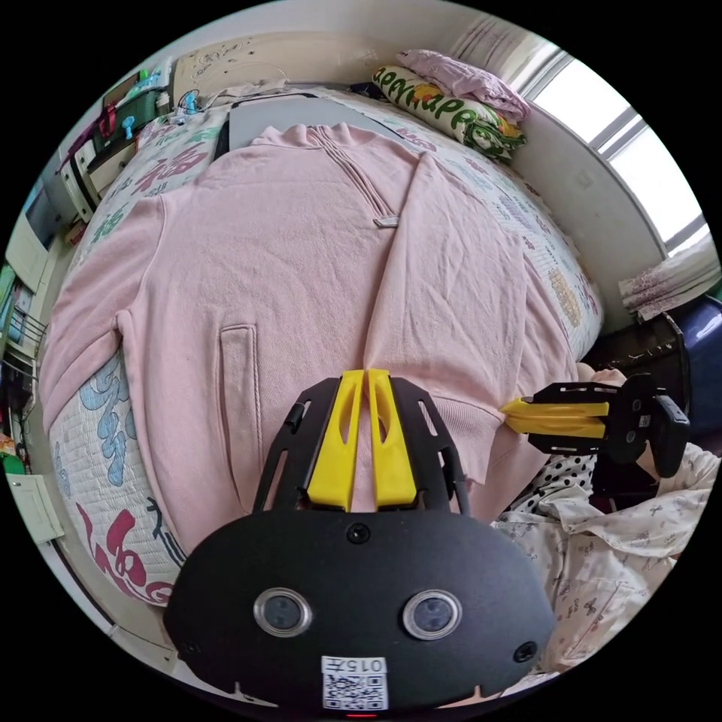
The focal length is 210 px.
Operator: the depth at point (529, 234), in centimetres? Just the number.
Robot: 51.0
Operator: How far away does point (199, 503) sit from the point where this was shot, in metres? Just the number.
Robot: 0.147
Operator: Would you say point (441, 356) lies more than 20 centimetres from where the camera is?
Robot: yes
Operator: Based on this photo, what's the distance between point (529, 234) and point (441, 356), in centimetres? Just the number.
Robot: 72.4
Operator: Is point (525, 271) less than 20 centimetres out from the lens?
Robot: no
